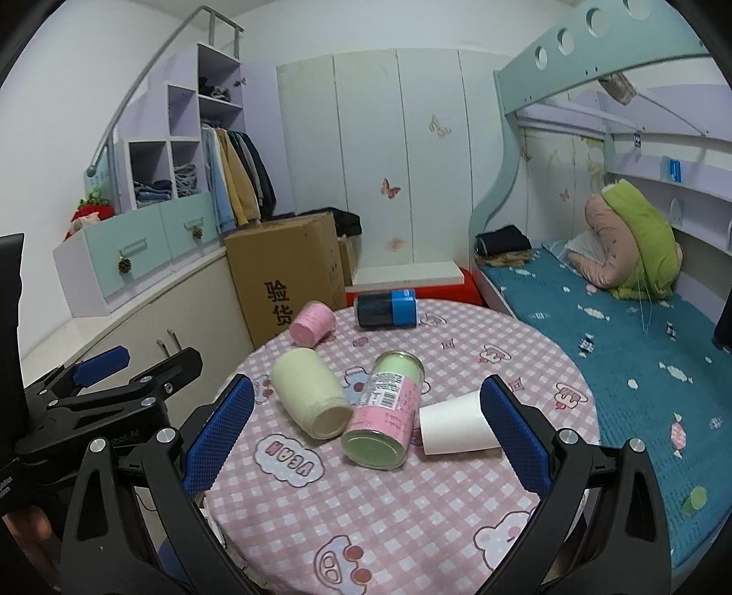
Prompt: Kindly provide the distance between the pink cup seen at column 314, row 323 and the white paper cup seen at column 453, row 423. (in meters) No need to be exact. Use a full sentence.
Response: The actual distance between the pink cup seen at column 314, row 323 and the white paper cup seen at column 453, row 423 is close to 0.3 metres.

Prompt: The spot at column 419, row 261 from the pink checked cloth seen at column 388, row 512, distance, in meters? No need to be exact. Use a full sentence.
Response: The spot at column 419, row 261 and the pink checked cloth seen at column 388, row 512 sit about 1.7 metres from each other.

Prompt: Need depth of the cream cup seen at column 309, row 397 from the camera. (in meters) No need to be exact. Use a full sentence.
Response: The camera is separated from the cream cup seen at column 309, row 397 by 0.3 metres.

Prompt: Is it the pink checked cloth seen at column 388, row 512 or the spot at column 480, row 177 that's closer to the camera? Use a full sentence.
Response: Out of the pink checked cloth seen at column 388, row 512 and the spot at column 480, row 177, closest to the camera is the pink checked cloth seen at column 388, row 512.

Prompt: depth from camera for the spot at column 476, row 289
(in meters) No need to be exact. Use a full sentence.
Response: From the viewpoint of this photo, the spot at column 476, row 289 is 1.6 metres away.

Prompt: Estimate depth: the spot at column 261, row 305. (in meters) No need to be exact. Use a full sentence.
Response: Seen from the camera, the spot at column 261, row 305 lies at a depth of 1.3 metres.

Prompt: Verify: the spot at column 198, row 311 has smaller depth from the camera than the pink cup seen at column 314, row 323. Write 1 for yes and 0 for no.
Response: 0

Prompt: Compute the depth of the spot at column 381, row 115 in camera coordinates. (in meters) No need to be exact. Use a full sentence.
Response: From where the picture was taken, the spot at column 381, row 115 is about 1.5 metres away.

